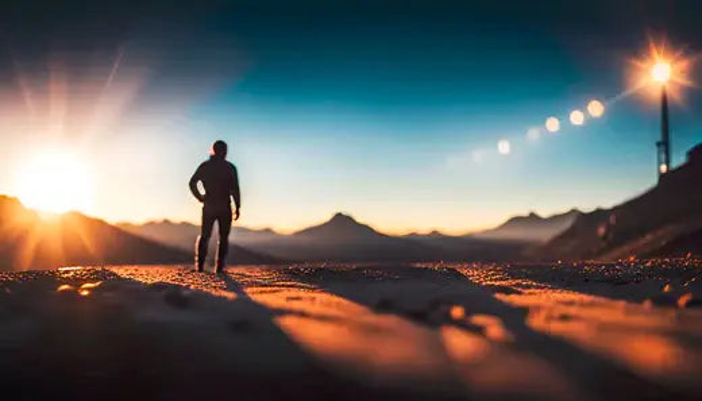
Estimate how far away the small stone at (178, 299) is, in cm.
599.6
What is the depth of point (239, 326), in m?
4.645
